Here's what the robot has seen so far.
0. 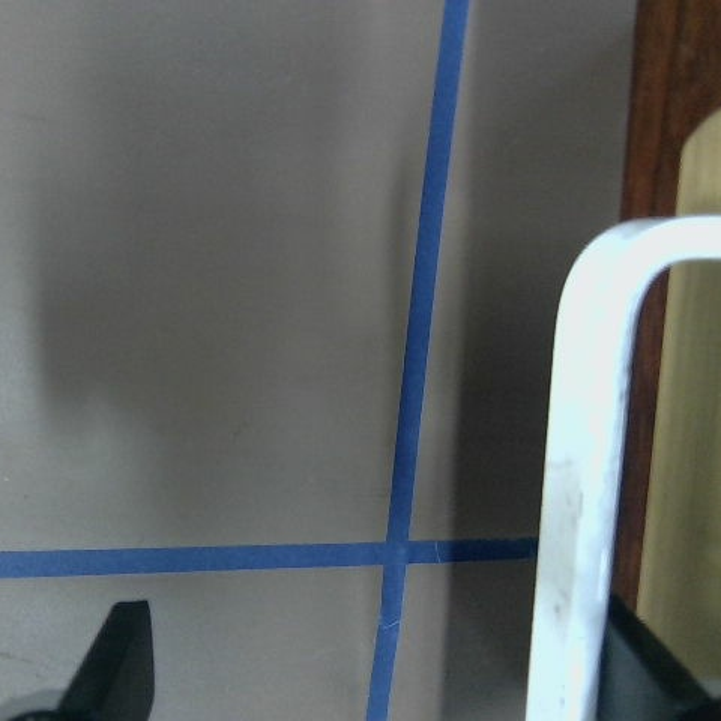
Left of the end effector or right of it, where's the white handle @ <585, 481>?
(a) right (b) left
(a) right
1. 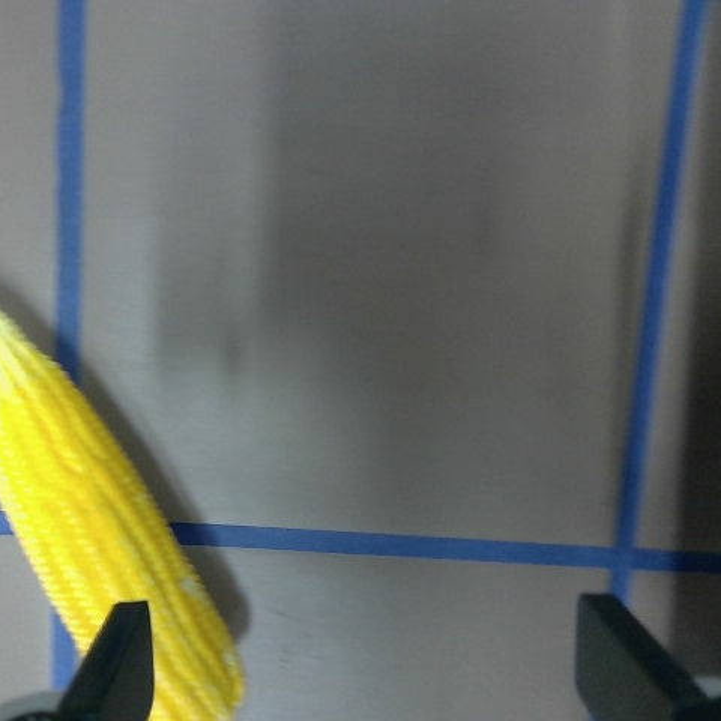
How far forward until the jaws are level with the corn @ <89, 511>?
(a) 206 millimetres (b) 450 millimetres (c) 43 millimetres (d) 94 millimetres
(d) 94 millimetres
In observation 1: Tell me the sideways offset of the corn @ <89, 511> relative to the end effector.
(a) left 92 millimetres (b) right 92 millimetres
(a) left 92 millimetres
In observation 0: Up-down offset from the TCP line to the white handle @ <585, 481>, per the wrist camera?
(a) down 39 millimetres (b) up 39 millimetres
(b) up 39 millimetres
